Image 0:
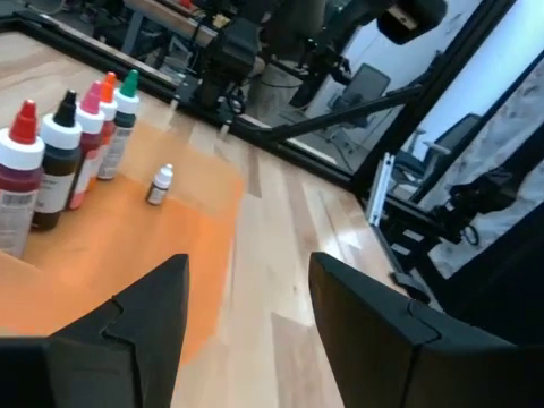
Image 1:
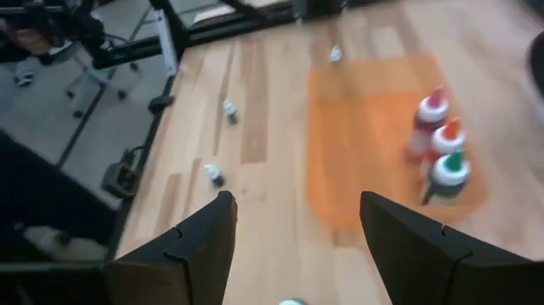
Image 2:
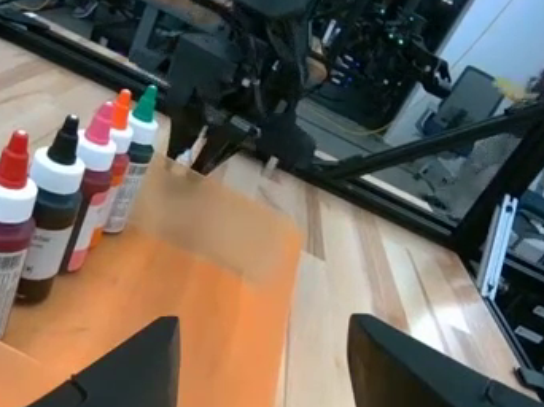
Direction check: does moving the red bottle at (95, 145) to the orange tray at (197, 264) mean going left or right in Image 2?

right

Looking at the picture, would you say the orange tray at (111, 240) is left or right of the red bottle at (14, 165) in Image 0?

right

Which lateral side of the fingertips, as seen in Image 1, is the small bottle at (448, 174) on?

right

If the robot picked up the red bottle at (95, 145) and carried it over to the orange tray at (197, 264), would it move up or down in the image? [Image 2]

down

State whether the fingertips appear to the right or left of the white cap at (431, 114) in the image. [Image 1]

left

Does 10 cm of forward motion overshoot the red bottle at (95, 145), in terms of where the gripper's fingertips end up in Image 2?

No

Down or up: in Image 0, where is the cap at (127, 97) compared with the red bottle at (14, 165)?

up

